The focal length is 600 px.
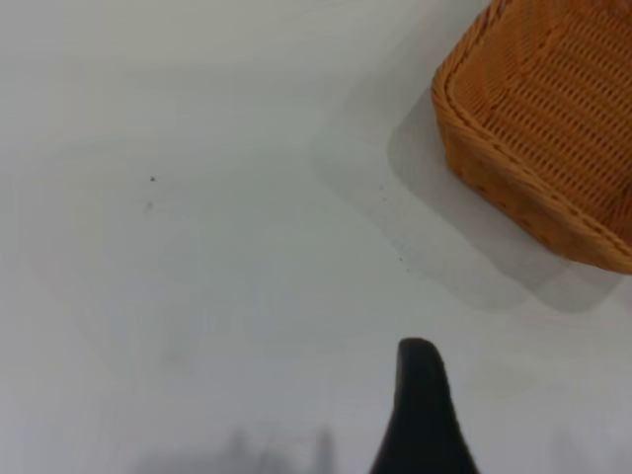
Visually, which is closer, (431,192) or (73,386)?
(73,386)

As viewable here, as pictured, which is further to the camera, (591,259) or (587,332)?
(587,332)

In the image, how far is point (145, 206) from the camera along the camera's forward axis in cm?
45.0

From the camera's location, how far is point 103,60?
0.490 m

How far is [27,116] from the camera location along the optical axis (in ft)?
1.528

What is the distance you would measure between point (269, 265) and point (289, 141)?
10.6 centimetres

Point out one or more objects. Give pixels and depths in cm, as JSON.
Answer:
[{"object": "basket", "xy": [543, 129], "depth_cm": 49.3}]

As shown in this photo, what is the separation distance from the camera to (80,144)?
462 mm

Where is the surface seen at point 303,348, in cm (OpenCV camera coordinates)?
(-1.3, 7.3, 42.3)

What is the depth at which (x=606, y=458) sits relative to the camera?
41.7 cm

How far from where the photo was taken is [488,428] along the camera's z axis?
0.415m

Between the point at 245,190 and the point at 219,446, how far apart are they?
0.611 feet

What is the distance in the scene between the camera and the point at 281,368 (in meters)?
0.416

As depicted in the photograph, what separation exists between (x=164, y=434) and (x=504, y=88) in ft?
1.222

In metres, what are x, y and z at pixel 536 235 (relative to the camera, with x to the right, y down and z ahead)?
(0.163, -0.007, 0.463)

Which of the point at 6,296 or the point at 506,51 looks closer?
the point at 6,296

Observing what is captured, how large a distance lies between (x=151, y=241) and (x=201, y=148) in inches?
3.33

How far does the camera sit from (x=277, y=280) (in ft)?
1.440
